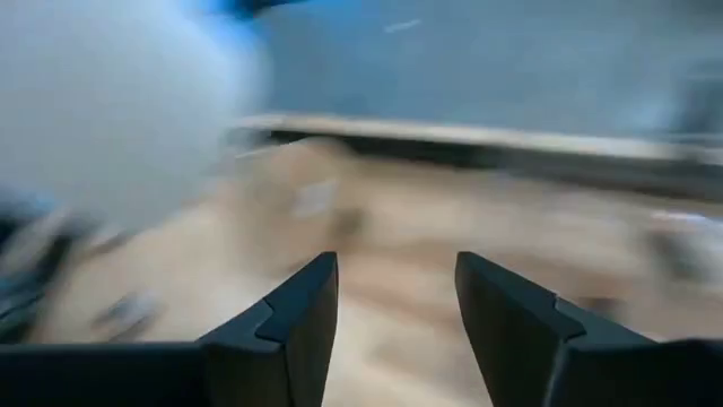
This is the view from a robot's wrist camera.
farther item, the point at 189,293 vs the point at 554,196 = the point at 189,293
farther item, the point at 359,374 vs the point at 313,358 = the point at 359,374
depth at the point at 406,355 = 0.30 m
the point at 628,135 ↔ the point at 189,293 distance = 0.47 m
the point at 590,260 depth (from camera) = 0.27 m
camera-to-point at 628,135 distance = 0.29 m
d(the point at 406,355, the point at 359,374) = 0.04 m
